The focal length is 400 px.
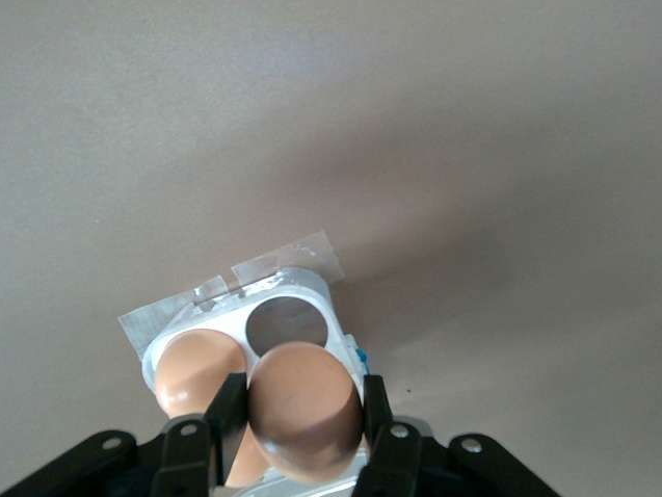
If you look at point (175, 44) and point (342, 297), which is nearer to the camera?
point (175, 44)

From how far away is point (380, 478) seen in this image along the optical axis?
89mm

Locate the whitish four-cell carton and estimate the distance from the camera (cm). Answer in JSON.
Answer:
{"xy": [310, 280], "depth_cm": 21.4}

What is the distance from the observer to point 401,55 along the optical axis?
0.641ft

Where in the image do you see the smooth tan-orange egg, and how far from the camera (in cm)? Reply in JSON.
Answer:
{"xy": [306, 406], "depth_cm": 14.8}

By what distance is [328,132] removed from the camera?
0.205 metres

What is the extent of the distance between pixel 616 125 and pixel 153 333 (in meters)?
0.280

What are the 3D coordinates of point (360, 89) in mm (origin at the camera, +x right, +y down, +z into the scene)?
(14, -79, 200)

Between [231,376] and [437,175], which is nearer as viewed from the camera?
[231,376]

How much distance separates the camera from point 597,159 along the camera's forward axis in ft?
0.697

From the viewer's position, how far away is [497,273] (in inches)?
9.07

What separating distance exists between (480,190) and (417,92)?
62 millimetres

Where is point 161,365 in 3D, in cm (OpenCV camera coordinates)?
(-8.0, 5.5, 18.9)

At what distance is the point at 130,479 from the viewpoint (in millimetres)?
102

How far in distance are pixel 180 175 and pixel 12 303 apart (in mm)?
127

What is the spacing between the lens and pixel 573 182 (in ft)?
0.708

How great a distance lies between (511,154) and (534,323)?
0.339ft

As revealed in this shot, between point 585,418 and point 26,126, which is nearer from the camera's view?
point 26,126

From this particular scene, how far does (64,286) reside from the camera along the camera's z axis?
0.227m
